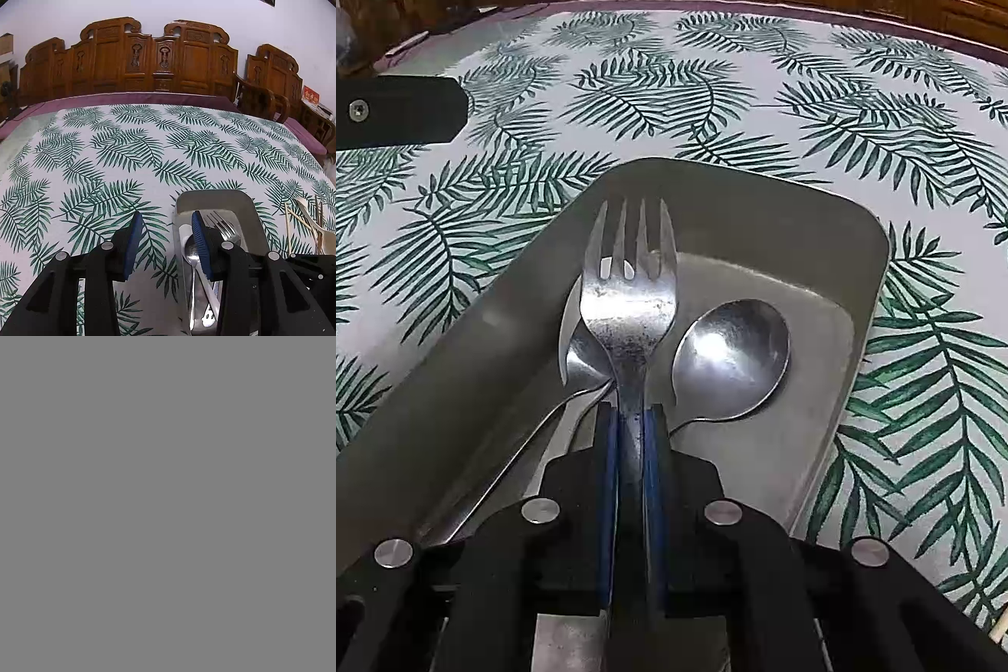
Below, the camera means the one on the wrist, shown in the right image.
> Find the true width of the metal spoon at 733,357. I need it in centimeters.
4.4 centimeters.
> Quick one: the metal tray at 855,255 or the metal fork at 629,300, which is farther out from the camera?
The metal tray.
> how far is the metal tray at 855,255 from the metal spoon at 733,357 in real life
I need it in centimeters.
6.4 centimeters.
> What's the distance to the metal spoon at 733,357 from the camera position? I need it in centimeters.
17.3 centimeters.
